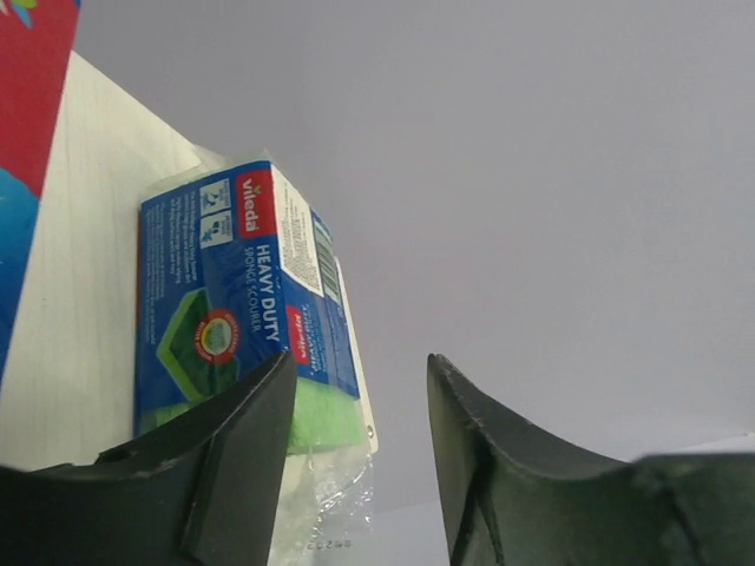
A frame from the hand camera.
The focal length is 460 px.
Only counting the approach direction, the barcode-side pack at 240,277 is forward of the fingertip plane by 3.8 cm.
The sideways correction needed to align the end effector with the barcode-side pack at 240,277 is 4.7 cm left.
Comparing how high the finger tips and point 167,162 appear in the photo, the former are lower.
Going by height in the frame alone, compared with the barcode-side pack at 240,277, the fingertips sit lower.
